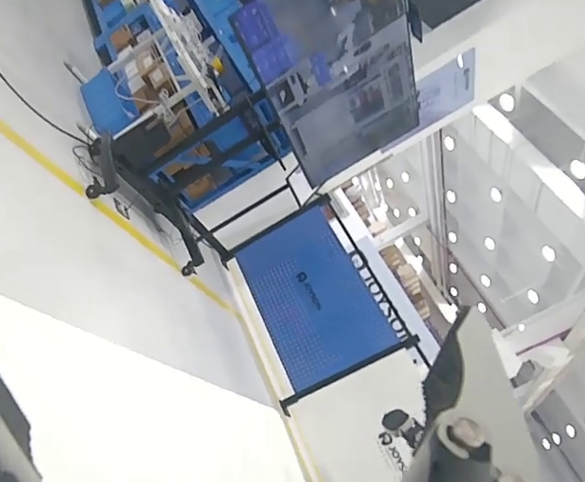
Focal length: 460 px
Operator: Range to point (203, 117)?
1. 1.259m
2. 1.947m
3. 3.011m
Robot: 3
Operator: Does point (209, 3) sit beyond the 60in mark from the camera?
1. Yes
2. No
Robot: 1
